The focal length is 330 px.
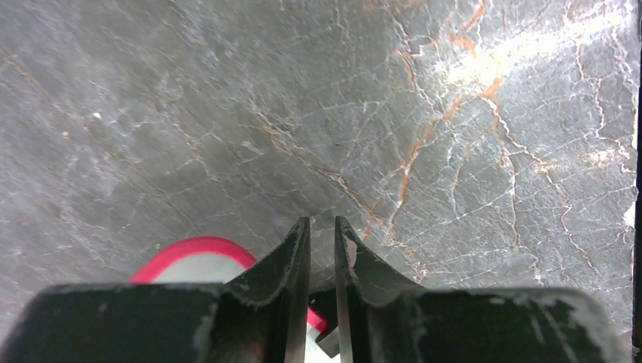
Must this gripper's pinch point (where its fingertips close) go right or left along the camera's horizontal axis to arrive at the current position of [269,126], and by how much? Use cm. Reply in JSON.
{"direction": "left", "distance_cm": 2.1}

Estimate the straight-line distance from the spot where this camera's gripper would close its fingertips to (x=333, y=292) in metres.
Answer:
0.054

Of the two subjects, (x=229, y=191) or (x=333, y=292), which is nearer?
(x=229, y=191)

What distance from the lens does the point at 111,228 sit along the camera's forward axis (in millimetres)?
184

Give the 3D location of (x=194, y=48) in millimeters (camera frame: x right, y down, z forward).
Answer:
(-48, -49, 118)

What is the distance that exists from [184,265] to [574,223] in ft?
0.529

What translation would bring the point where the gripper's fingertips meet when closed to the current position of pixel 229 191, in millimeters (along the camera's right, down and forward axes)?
(-44, -14, 6)

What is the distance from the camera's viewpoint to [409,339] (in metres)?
0.033

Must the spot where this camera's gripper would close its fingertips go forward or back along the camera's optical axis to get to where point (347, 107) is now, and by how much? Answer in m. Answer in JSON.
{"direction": "back", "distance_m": 0.027}

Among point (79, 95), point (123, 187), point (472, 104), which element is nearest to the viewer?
point (472, 104)

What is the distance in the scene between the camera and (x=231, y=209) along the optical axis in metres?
0.161

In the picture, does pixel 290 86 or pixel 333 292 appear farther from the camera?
pixel 333 292

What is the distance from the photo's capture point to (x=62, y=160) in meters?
0.160

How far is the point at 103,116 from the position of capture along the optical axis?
14.1cm

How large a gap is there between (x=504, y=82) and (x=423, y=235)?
0.244ft

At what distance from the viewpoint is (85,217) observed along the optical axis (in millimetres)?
182

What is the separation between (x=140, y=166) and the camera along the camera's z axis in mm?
155

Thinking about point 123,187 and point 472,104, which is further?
point 123,187

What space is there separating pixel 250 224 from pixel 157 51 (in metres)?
0.087

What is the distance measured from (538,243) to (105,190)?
0.212 meters

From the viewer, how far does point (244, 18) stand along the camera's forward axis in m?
0.110

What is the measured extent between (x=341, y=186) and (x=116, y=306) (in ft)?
0.377

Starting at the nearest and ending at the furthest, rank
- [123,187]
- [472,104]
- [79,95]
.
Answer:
1. [472,104]
2. [79,95]
3. [123,187]

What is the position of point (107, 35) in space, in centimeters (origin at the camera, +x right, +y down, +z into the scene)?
(-8.1, -5.5, 12.0)

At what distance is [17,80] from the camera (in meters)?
0.138

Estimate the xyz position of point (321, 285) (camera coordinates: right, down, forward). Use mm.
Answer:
(-3, 58, 185)

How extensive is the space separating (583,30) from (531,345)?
0.356ft
